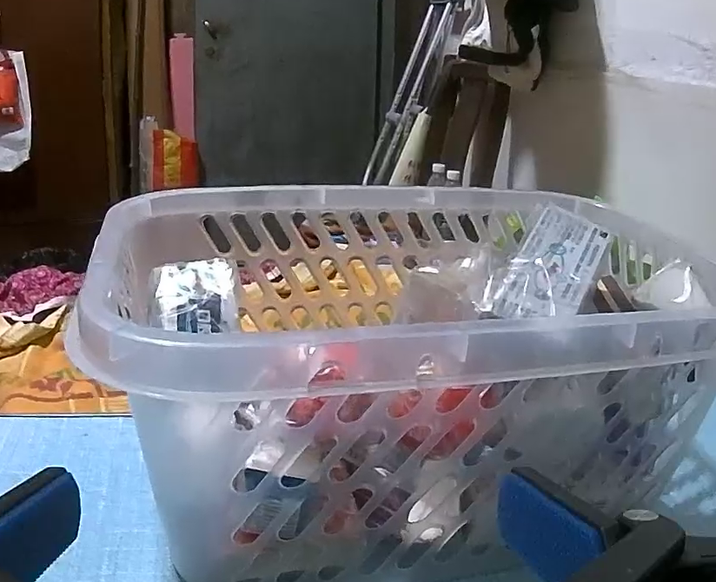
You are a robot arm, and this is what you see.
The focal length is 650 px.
[INFO] the blue table at x=115, y=475 → the point at x=81, y=155 length: 2133 mm.
[INFO] line length the point at x=533, y=380 to the point at x=169, y=502: 139 mm.
[INFO] the point at x=533, y=380 depth (from camera): 223 mm.
[INFO] camera range to the blue table at x=115, y=475: 312 mm.
